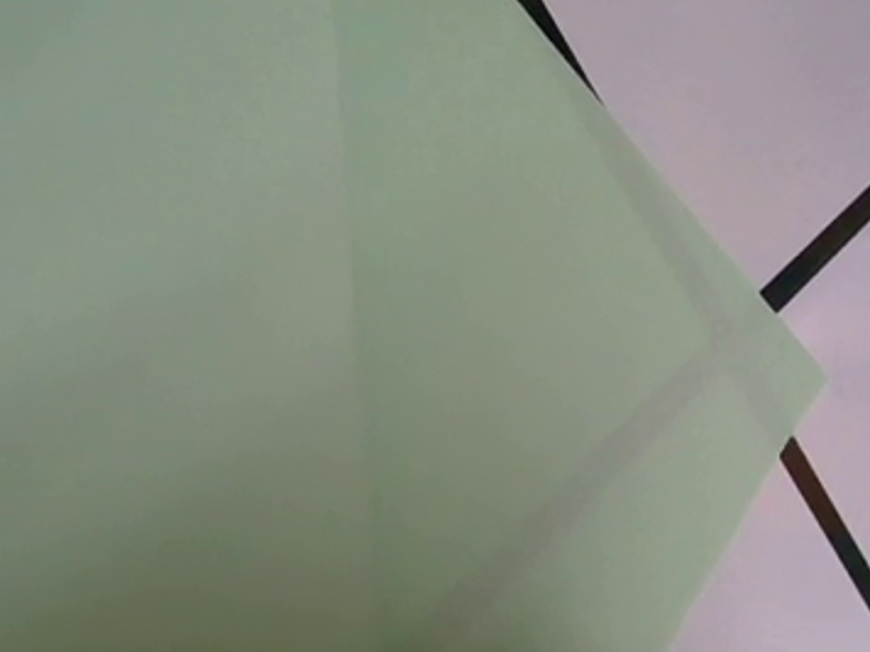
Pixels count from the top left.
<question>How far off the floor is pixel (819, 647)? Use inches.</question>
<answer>Its height is 0.0in.</answer>
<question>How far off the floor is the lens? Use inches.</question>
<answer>It's 3.5in up.</answer>
